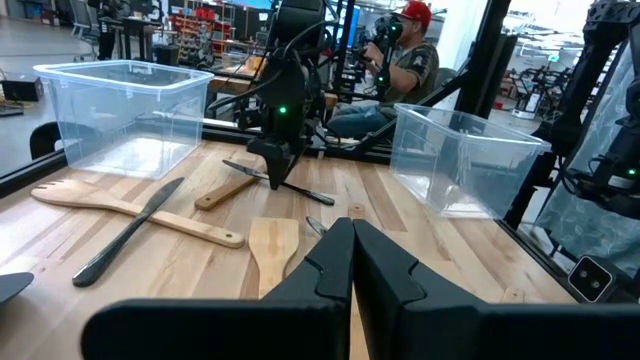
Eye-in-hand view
Is the target, the black utensil seen at column 92, row 271, left or right of where the fingers are? Answer in a sentence.
I'm going with left.

How far should the hand move laterally to line up with the wooden utensil seen at column 67, row 193? (Unit: centimetres) Tell me briefly.
Just about 32.1 cm to the left.

Does the TCP fall short of the black utensil seen at column 92, row 271 after 20 cm along its heading?
No

how far left-right is the pale wooden handle seen at column 214, row 234 relative to the hand
(Unit: centimetres) Tell me briefly.
Looks like 13.2 cm to the left.

gripper pushed 12 cm where it points... still short of the wooden utensil seen at column 67, row 193?
Yes

depth from camera for the pale wooden handle seen at column 214, row 234
(Unit: centimetres) Answer in a sentence.
It's 36.5 cm away.

